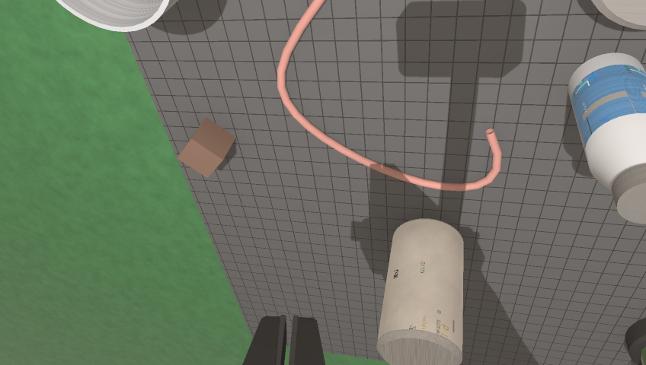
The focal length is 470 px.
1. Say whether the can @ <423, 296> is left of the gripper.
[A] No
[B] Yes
[A]
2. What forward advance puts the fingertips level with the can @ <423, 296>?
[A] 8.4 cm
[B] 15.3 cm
[B]
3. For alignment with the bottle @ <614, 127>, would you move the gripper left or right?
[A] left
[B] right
[B]
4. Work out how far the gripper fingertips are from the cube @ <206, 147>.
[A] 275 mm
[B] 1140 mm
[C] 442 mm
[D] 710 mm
[A]
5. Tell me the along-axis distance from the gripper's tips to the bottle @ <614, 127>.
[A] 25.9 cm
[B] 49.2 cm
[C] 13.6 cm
[C]
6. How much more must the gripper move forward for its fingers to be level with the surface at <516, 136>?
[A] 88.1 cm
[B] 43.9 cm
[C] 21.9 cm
[C]
